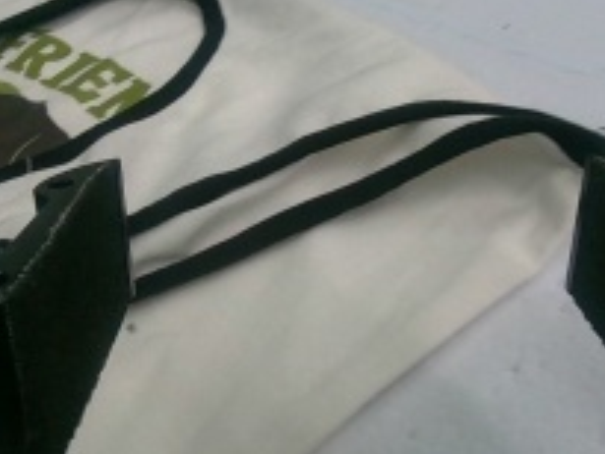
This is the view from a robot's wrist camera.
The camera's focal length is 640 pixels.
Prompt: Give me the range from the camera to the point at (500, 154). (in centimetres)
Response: about 18.3 centimetres

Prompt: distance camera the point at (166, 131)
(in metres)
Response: about 0.211 metres

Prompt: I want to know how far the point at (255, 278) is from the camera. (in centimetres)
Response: about 16.5 centimetres

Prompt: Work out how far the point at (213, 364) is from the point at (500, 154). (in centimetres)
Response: about 9.9 centimetres

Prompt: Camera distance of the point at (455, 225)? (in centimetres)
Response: about 17.0 centimetres

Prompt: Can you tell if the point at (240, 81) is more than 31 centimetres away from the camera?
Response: no

